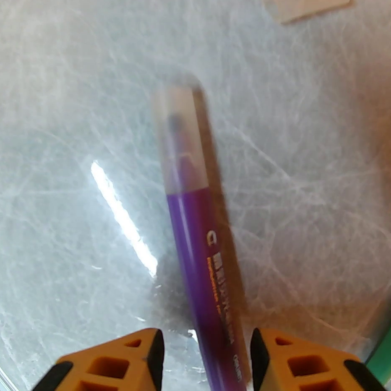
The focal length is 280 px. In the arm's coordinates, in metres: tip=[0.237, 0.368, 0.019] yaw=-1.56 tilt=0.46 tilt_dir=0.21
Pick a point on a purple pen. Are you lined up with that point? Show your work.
Purple pen: at (197, 255)
Spot straight below the gripper: (207, 325)
Error right in the picture: about -0.003 m
Error up in the picture: about 0.027 m
Picture right, in the arm's axes = (cos(yaw), sin(yaw)) = (cos(-1.56), sin(-1.56)) = (0.011, -1.000)
Picture up, in the arm's axes = (-sin(yaw), cos(yaw)) = (1.000, 0.011)
Move = error right * picture right + error up * picture up = -0.003 * (0.011, -1.000) + 0.027 * (1.000, 0.011) = (0.027, 0.003) m
Goal = tip + move = (0.237, 0.368) + (0.027, 0.003) = (0.264, 0.371) m
Length of the move = sqrt(0.027^2 + 0.003^2) = 0.027 m
Lined up (within 0.02 m)? 0.027 >= 0.02, so no
